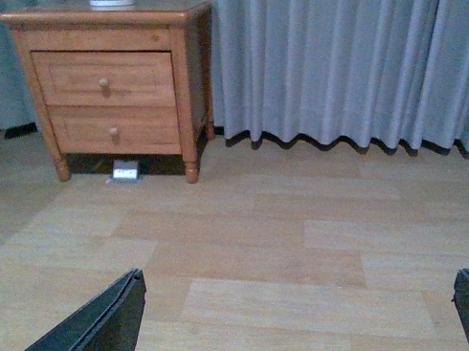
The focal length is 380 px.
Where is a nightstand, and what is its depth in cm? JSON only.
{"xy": [118, 76], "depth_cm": 101.9}
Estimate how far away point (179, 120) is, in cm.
107.9
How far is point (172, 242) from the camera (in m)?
1.001
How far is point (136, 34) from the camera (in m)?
0.964
